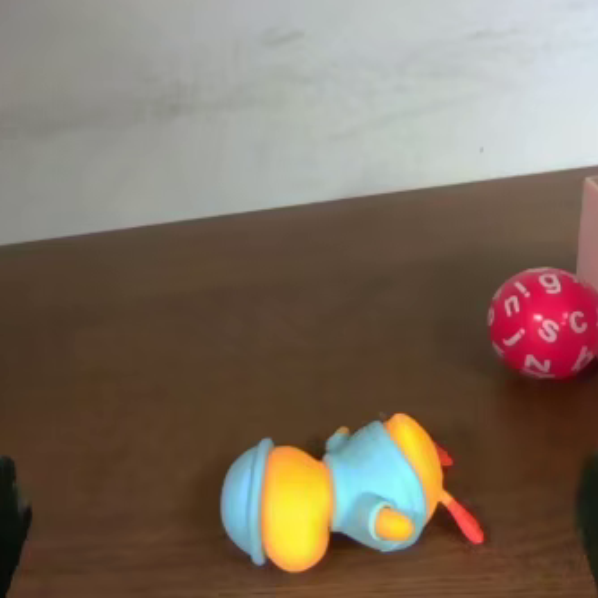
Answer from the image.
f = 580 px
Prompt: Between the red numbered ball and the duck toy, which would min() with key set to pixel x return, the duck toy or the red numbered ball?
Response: The duck toy

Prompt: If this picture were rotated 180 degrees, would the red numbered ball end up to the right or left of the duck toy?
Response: Left

